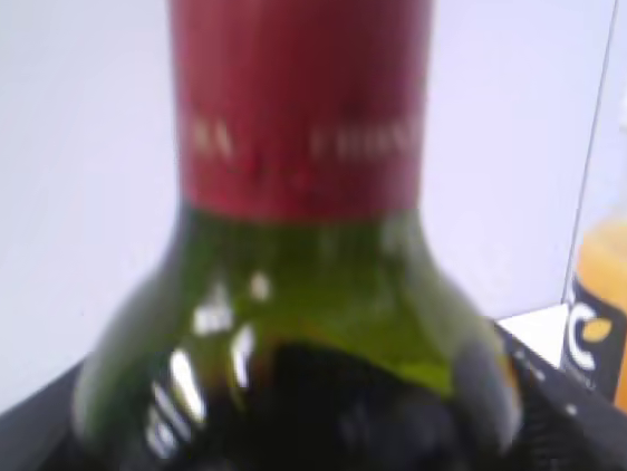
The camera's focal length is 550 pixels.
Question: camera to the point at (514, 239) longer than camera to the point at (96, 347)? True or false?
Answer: true

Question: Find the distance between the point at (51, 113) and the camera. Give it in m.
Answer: about 0.232 m

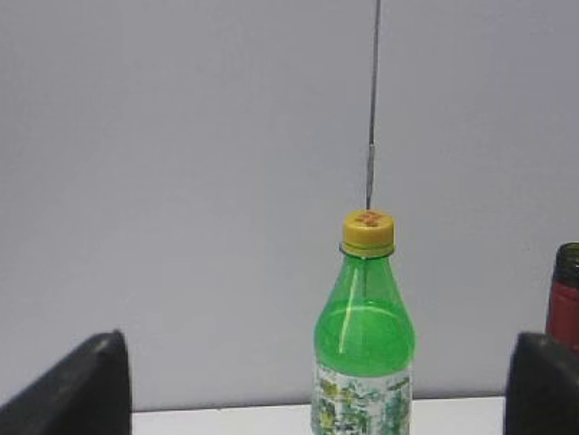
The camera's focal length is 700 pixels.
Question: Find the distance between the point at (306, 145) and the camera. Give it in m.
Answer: about 0.553 m

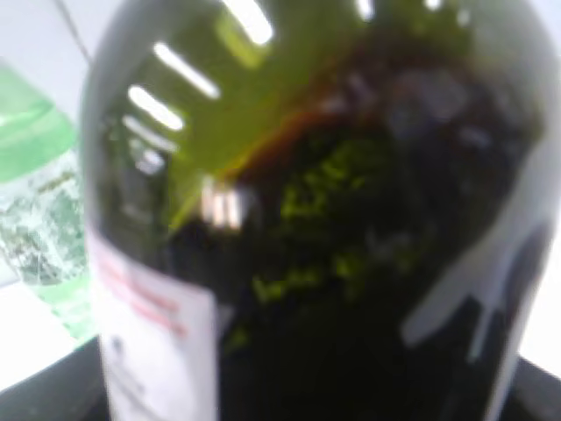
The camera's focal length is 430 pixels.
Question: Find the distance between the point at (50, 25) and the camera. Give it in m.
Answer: about 0.331 m

